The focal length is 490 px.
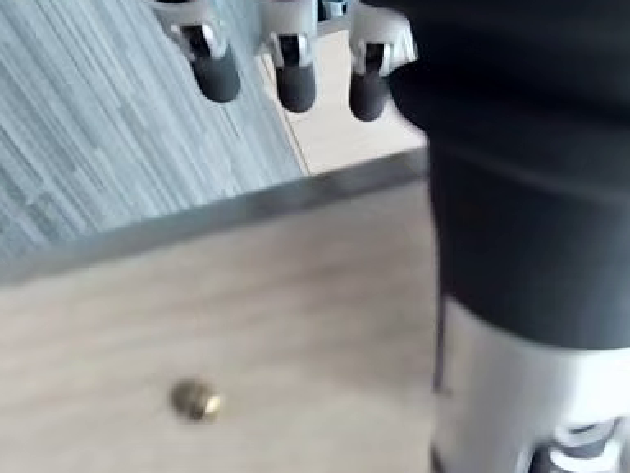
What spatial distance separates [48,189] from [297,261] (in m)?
0.953

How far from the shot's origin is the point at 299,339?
12.1cm

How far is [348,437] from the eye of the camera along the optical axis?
0.408 feet

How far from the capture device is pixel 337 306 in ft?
0.389

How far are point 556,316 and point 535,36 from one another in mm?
33

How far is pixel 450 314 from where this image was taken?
71 millimetres

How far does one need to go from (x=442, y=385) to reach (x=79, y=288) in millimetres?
89

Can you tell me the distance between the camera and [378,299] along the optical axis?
11.7cm

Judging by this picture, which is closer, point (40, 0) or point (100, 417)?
point (100, 417)

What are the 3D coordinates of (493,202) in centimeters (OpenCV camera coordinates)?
(2.1, -0.4, 5.6)

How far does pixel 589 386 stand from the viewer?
63mm

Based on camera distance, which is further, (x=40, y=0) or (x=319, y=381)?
(x=40, y=0)

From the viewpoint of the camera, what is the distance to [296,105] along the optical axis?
0.573ft

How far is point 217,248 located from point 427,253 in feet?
0.161

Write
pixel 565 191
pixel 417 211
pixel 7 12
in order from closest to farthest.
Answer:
pixel 565 191, pixel 417 211, pixel 7 12

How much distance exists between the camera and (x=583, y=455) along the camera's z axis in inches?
2.74

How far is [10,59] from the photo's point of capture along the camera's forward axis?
826mm

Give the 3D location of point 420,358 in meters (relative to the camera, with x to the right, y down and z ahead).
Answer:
(0.025, 0.029, 0.117)

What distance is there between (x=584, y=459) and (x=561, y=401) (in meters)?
0.013

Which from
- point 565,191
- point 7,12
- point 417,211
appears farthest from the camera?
point 7,12

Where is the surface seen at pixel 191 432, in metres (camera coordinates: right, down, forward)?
(-0.030, 0.048, 0.129)

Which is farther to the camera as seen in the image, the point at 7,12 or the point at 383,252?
the point at 7,12

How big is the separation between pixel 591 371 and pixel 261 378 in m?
0.081
